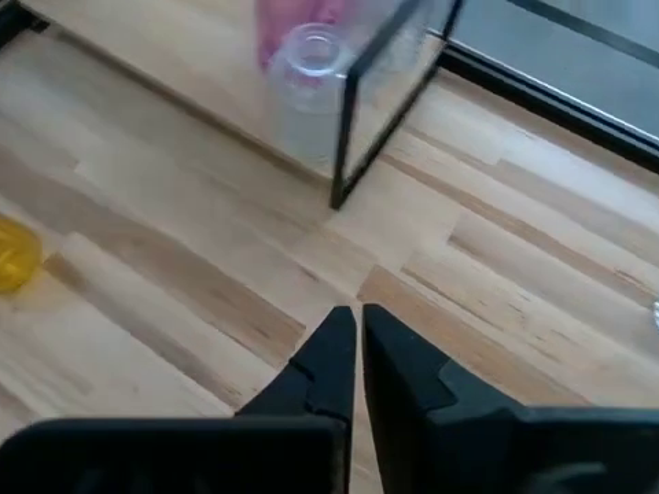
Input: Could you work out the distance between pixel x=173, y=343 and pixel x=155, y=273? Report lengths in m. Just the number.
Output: 0.066
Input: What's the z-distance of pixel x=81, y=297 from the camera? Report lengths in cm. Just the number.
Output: 37.9
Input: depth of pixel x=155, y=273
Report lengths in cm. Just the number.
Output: 39.0
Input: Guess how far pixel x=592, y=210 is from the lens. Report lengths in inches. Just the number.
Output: 17.2
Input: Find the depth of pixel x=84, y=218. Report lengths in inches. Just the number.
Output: 16.0
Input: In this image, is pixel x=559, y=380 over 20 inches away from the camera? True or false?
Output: false
